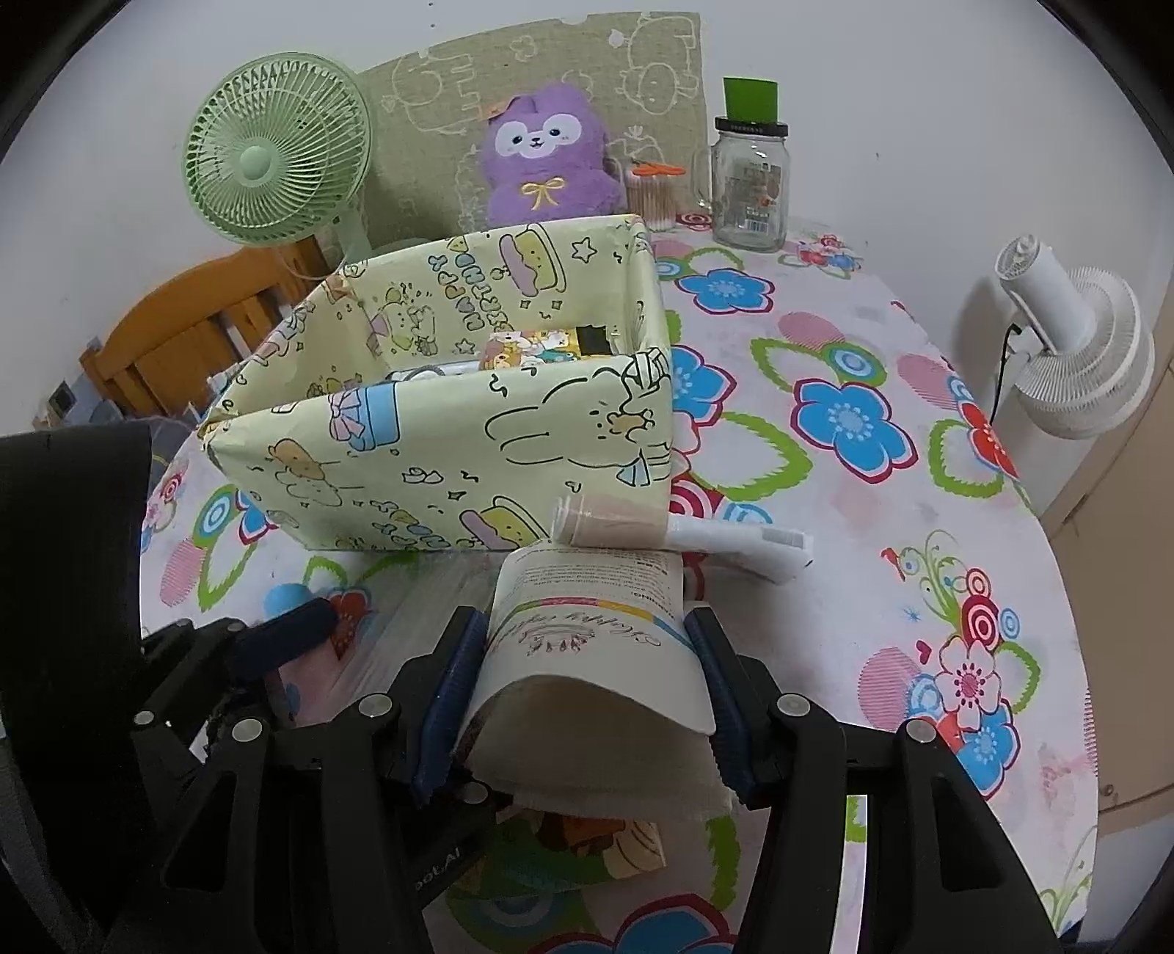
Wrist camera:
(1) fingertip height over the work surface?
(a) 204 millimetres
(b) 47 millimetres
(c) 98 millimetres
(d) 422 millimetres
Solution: b
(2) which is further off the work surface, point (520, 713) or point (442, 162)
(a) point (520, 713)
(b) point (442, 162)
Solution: b
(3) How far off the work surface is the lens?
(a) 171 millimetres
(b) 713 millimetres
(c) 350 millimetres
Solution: a
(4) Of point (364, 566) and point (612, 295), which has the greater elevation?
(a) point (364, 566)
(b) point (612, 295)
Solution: b
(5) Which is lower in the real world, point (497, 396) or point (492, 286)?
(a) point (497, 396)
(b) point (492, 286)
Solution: b
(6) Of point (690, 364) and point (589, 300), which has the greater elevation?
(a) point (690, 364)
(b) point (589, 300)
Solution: b
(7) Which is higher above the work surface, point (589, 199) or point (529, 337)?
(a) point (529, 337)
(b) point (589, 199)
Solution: b
